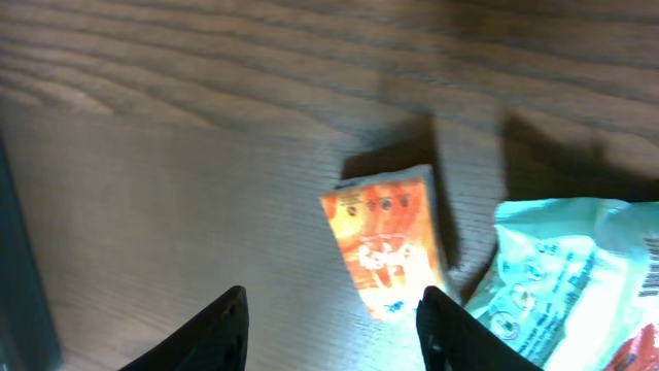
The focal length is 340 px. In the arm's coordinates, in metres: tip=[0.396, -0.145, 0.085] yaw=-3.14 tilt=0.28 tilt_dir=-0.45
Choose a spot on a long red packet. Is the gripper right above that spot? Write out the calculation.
Long red packet: pixel (378, 207)
Going straight down, the gripper lands at: (363, 218)
Offset right in the picture: about 0.007 m
Offset up in the picture: about 0.006 m
Picture right, in the arm's axes = (cos(yaw), sin(yaw)) = (cos(-3.14), sin(-3.14)) = (-1.000, -0.002)
Picture up, in the arm's axes = (-sin(yaw), cos(yaw)) = (0.002, -1.000)
Move = offset right * picture right + offset up * picture up = 0.007 * (-1.000, -0.002) + 0.006 * (0.002, -1.000) = (-0.007, -0.006) m
Target = tip + move = (0.396, -0.145) + (-0.007, -0.006) = (0.389, -0.151) m
Length of the move = sqrt((-0.007)^2 + (-0.006)^2) = 0.009 m
Lined up (within 0.02 m)? 0.009 < 0.02, so yes
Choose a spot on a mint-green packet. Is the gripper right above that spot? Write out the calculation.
Mint-green packet: pixel (563, 300)
Going straight down, the gripper lands at: (363, 218)
Offset right in the picture: about 0.083 m
Offset up in the picture: about -0.022 m
Picture right, in the arm's axes = (cos(yaw), sin(yaw)) = (cos(-3.14), sin(-3.14)) = (-1.000, -0.002)
Picture up, in the arm's axes = (-sin(yaw), cos(yaw)) = (0.002, -1.000)
Move = offset right * picture right + offset up * picture up = 0.083 * (-1.000, -0.002) + (-0.022) * (0.002, -1.000) = (-0.083, 0.022) m
Target = tip + move = (0.396, -0.145) + (-0.083, 0.022) = (0.313, -0.123) m
Length of the move = sqrt((-0.083)^2 + 0.022^2) = 0.086 m
Lined up (within 0.02 m)? 0.086 >= 0.02, so no
